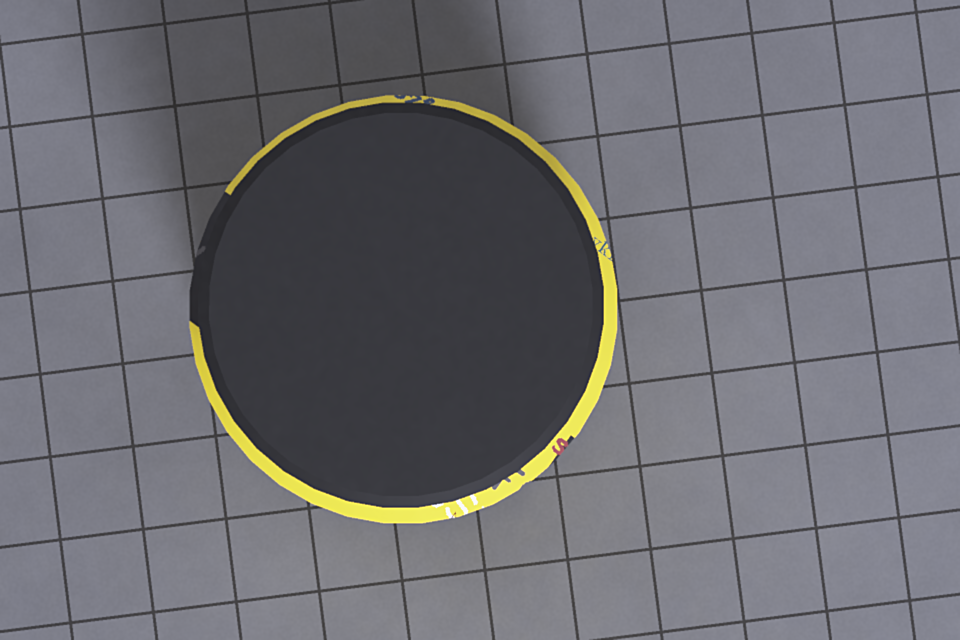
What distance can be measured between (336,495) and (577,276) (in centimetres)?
5.4

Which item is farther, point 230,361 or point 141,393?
point 141,393

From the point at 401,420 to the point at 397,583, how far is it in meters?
0.125

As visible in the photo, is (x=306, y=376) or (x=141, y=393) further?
(x=141, y=393)

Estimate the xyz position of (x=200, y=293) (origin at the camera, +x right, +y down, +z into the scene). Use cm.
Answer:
(-4.6, -0.4, 56.2)

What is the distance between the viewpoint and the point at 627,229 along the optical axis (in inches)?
26.85

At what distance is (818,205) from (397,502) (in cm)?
15.6

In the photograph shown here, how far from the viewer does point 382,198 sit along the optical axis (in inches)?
22.10

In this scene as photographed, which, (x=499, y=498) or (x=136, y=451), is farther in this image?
(x=136, y=451)

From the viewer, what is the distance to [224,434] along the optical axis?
0.681 meters

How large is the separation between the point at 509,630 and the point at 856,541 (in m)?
0.072

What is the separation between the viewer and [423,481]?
0.560 m

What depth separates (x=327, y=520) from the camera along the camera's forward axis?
680 millimetres

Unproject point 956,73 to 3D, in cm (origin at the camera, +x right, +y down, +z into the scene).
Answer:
(9.6, -5.0, 68.3)

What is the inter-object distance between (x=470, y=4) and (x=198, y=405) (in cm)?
9.7

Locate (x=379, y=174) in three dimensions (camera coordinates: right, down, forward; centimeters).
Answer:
(-1.7, -2.4, 56.2)

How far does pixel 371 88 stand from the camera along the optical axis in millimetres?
683

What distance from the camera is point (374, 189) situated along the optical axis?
0.562 metres

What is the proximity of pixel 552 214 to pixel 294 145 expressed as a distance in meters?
0.044

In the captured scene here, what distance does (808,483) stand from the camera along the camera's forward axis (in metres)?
0.680

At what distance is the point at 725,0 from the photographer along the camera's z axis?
68.4cm
